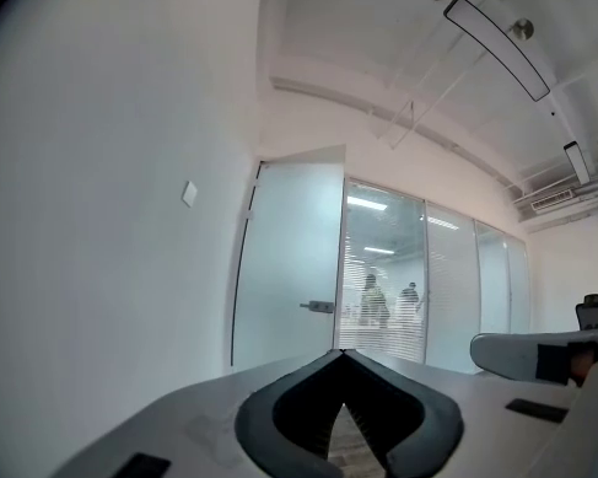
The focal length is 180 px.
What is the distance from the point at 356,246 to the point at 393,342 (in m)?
1.070

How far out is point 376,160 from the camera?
204.5 cm

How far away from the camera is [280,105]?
210.5 centimetres

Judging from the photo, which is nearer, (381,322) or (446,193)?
(381,322)

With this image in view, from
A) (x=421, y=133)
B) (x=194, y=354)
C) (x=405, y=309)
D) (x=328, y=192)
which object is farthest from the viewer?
(x=421, y=133)

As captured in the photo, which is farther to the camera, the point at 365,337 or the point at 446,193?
the point at 446,193

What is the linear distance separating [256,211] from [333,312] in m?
1.120

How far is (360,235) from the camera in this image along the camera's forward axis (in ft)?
5.865

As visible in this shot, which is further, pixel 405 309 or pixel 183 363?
pixel 405 309

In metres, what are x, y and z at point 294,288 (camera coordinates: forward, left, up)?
(1.313, 0.041, -0.351)

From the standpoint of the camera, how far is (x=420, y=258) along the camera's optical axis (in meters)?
1.798

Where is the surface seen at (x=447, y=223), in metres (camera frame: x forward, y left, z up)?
(1.971, -1.936, 0.261)

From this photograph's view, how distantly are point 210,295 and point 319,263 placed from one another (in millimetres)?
756

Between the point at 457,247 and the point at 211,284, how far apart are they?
2.746m

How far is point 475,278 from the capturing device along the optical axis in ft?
5.947

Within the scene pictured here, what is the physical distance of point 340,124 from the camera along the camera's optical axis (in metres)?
2.127

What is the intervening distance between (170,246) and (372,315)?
1.668 metres

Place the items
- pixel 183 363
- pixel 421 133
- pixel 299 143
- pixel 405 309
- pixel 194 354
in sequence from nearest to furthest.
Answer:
pixel 183 363, pixel 194 354, pixel 405 309, pixel 299 143, pixel 421 133

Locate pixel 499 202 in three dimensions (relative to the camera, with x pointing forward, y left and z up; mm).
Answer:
(2273, -3705, 844)

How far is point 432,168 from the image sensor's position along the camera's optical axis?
85.15 inches

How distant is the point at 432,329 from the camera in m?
1.576

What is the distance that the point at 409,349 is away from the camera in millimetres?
1520

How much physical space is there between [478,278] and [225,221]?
3.121 m
